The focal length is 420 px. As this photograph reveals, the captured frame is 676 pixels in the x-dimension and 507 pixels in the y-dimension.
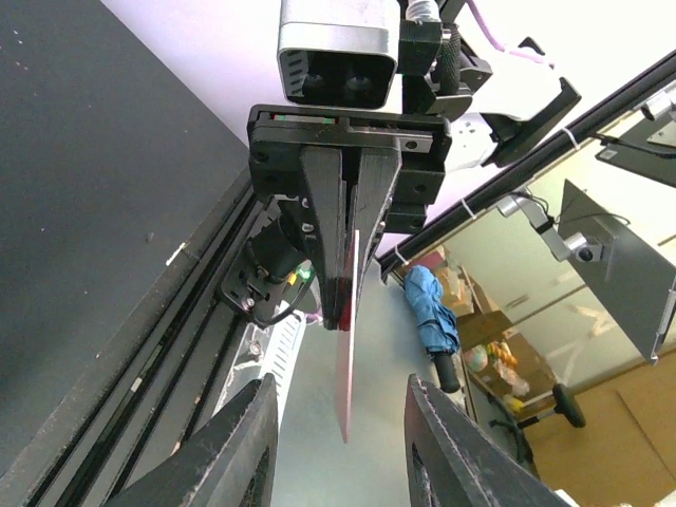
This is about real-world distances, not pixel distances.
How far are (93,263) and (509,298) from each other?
3.635m

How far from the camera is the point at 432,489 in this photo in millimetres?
74

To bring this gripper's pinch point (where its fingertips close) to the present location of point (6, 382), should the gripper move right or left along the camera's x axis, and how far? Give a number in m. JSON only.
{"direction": "left", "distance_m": 0.200}

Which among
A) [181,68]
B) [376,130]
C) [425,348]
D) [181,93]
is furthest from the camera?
[425,348]

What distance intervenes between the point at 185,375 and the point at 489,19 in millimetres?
660

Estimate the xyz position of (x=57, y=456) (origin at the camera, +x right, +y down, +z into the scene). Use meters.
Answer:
(-0.170, 0.121, 0.247)

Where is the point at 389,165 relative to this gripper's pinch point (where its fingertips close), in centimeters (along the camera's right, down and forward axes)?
(2.2, -7.5, 9.3)

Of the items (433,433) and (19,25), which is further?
(19,25)

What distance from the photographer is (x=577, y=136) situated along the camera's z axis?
0.704 metres

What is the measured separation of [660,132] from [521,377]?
340.4cm

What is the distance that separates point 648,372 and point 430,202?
4259mm

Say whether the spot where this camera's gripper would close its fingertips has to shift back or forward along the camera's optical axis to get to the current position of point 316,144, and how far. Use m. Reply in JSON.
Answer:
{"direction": "forward", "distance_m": 0.093}

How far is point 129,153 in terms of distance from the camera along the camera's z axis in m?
0.450

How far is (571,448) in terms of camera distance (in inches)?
134.30

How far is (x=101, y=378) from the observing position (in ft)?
0.961

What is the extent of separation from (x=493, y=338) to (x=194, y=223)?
3371 millimetres

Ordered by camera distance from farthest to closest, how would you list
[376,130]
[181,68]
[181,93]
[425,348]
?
1. [425,348]
2. [181,68]
3. [181,93]
4. [376,130]

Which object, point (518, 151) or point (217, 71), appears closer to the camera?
point (518, 151)

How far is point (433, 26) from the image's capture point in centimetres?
14.0

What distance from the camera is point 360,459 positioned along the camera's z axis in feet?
1.504

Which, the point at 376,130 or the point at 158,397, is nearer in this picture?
the point at 376,130

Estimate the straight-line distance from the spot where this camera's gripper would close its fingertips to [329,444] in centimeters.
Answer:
37.6

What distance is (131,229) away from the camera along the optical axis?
15.40 inches

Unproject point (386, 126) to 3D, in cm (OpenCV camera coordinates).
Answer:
(2.3, -6.4, 20.3)

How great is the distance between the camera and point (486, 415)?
11.138 ft

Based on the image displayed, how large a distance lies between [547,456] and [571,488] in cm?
31.2

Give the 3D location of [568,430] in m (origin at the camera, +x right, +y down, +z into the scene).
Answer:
(1.985, 1.497, 3.535)
